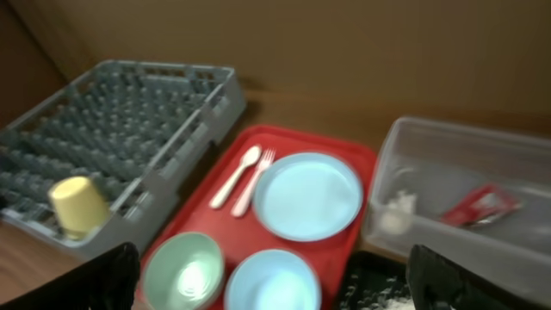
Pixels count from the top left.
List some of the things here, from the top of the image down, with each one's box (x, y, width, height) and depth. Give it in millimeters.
1. gray dish rack: [0, 60, 245, 199], 671 mm
2. clear plastic bin: [362, 117, 189, 188], 475 mm
3. red tray: [142, 126, 234, 183], 468 mm
4. white plastic spoon: [209, 145, 53, 63], 587 mm
5. white plastic fork: [231, 149, 45, 68], 507 mm
6. light blue plate: [253, 152, 109, 90], 501 mm
7. yellow cup: [48, 177, 62, 62], 439 mm
8. red snack packet: [441, 184, 79, 42], 422 mm
9. green bowl: [143, 232, 81, 78], 441 mm
10. light blue bowl: [225, 250, 96, 60], 404 mm
11. black container: [333, 251, 78, 59], 387 mm

